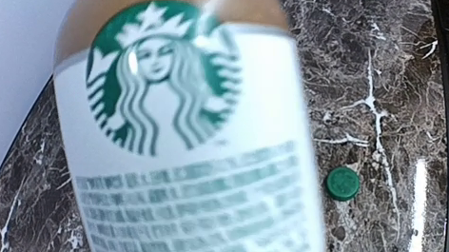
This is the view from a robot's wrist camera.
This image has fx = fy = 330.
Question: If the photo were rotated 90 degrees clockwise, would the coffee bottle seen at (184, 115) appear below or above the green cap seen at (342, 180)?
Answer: Above.

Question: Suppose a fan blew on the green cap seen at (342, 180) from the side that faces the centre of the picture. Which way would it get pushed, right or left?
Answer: Right.

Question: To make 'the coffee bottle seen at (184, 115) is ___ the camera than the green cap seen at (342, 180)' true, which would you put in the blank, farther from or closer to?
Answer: Closer to.

